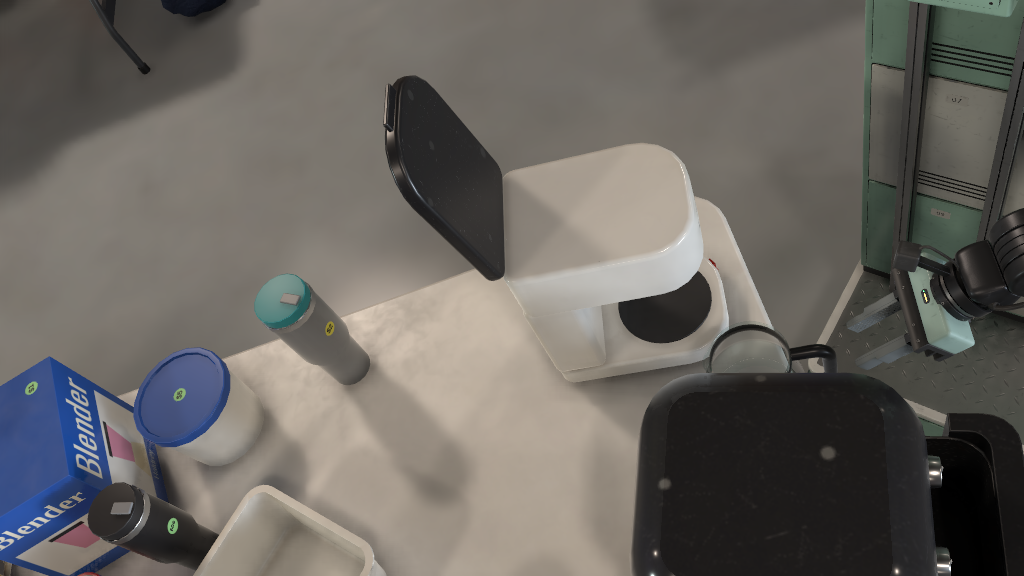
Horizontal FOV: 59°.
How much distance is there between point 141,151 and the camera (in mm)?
3141

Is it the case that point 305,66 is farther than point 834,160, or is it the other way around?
point 305,66

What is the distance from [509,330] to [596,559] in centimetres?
38.5

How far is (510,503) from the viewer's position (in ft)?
4.128

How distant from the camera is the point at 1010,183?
1429 millimetres

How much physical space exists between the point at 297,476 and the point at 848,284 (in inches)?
47.22

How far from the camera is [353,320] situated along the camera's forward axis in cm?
151.1

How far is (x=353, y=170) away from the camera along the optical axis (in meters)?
2.765

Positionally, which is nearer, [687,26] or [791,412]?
[791,412]

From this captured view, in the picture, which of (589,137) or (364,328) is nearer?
(364,328)

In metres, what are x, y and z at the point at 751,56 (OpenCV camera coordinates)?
(0.669, -0.647, 2.504)

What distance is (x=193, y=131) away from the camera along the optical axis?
122.36 inches

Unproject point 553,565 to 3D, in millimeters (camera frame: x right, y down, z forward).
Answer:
(55, 370, 1195)

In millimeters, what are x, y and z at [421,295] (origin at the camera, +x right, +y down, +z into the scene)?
(-151, 12, 1493)

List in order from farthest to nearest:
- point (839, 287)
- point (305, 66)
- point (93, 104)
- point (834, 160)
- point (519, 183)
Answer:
point (93, 104)
point (305, 66)
point (834, 160)
point (839, 287)
point (519, 183)

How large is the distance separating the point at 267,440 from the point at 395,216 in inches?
49.55

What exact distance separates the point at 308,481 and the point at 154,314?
5.113 ft

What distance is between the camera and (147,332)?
2687mm

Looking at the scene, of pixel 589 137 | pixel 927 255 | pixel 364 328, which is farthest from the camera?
pixel 589 137

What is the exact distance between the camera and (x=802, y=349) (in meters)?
1.107

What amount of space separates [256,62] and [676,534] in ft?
9.100

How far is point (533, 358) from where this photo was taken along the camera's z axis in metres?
1.366

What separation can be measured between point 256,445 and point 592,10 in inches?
73.90
